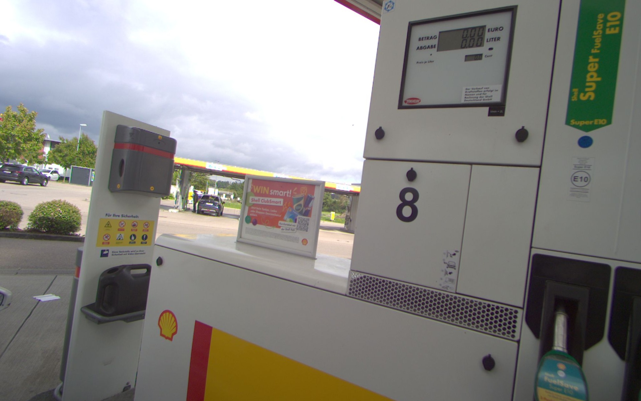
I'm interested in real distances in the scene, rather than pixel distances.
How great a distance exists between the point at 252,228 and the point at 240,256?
36.1ft

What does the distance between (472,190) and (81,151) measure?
49.6m

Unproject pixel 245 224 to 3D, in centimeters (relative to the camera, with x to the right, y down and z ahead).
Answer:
(-515, 95, 2225)

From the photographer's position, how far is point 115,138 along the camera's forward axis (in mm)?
1970

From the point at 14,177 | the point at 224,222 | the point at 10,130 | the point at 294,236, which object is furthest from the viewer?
the point at 10,130

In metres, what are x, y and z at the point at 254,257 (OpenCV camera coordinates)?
(-1.84, 1.26, 9.05)

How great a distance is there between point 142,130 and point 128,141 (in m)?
0.21

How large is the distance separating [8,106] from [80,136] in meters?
15.4

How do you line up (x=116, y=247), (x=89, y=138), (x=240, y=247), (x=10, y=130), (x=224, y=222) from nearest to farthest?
(x=116, y=247)
(x=240, y=247)
(x=224, y=222)
(x=10, y=130)
(x=89, y=138)

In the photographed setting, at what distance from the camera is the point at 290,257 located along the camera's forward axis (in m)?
11.4

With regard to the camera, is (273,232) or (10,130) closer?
(273,232)

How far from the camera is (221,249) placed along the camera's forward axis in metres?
11.0

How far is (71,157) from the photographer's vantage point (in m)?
43.5

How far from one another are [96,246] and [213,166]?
16.6 metres

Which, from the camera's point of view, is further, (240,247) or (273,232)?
(273,232)

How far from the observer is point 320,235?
22.3 m

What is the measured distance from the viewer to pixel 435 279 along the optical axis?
400 inches

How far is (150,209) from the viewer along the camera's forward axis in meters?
2.19

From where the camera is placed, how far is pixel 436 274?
10.4 m

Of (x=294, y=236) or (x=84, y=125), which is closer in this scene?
(x=294, y=236)

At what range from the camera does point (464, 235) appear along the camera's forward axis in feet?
89.2

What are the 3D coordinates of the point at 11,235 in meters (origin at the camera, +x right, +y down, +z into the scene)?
(-6.97, 0.56, 7.39)

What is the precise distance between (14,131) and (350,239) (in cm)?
3481
